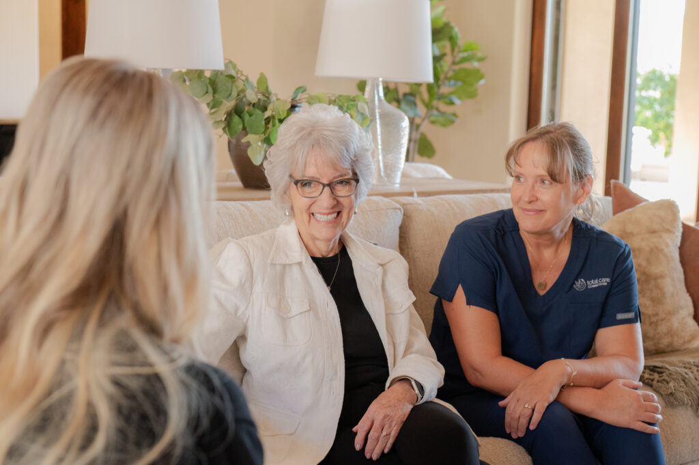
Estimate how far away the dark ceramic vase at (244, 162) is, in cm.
231.2
